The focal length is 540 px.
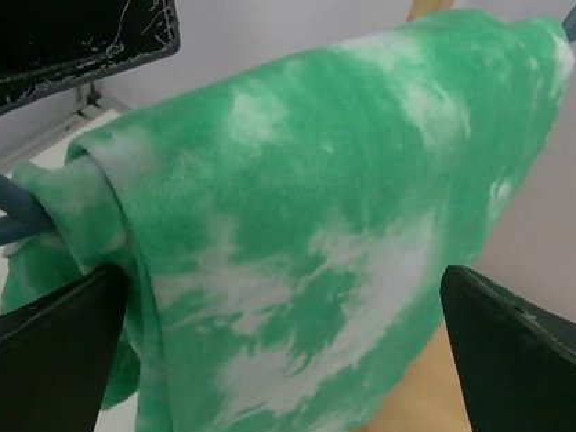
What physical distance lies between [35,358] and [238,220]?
0.06 meters

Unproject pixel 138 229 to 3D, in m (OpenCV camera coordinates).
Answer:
(-0.034, 0.003, 0.124)

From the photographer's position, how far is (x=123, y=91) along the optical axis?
31.69 inches

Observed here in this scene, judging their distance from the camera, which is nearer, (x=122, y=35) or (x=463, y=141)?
(x=122, y=35)

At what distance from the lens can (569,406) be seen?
0.08 m

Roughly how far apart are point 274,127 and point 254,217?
0.98 inches

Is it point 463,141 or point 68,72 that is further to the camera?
point 463,141

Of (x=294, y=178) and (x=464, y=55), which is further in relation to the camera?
(x=464, y=55)

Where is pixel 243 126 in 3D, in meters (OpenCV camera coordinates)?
(-0.012, -0.024, 0.142)

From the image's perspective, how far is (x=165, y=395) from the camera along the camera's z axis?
0.16 m

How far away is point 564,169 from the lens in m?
0.52

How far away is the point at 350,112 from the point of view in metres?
0.16

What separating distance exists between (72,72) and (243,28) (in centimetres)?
56.2

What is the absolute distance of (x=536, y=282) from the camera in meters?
0.61

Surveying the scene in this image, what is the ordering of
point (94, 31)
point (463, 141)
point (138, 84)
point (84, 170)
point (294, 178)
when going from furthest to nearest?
point (138, 84) → point (463, 141) → point (294, 178) → point (84, 170) → point (94, 31)

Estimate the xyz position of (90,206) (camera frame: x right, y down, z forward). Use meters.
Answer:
(-0.045, -0.002, 0.124)

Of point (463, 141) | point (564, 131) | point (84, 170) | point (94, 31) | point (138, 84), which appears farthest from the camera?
point (138, 84)

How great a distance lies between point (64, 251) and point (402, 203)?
104 millimetres

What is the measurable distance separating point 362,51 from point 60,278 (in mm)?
114

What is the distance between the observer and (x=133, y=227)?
12.3cm

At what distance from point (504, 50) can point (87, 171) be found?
6.33 inches

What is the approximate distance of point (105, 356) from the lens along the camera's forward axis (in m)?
0.14

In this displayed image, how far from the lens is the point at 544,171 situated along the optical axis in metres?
0.53
